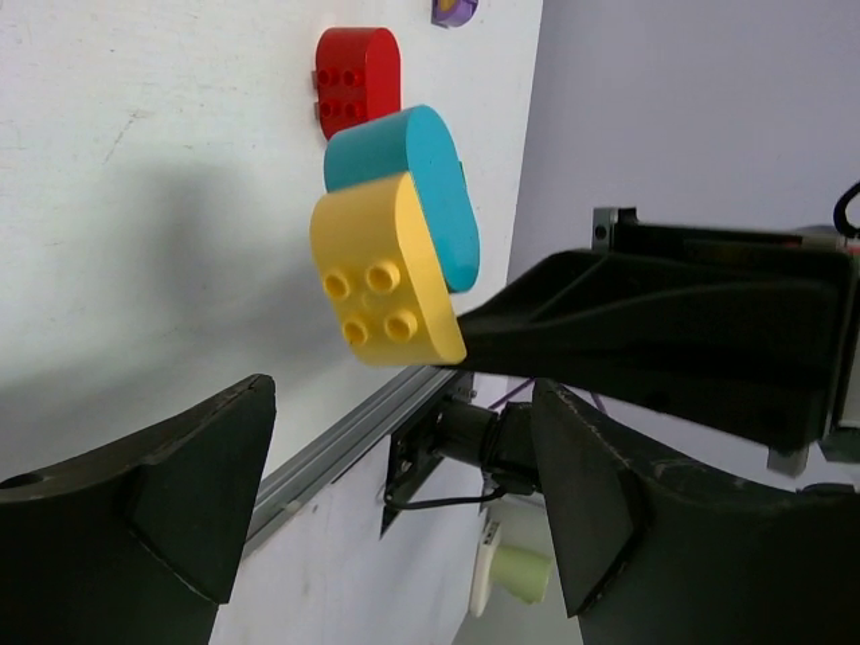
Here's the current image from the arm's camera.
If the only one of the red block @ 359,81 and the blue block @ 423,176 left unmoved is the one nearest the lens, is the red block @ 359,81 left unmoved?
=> no
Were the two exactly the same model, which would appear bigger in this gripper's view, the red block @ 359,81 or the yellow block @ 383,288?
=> the yellow block
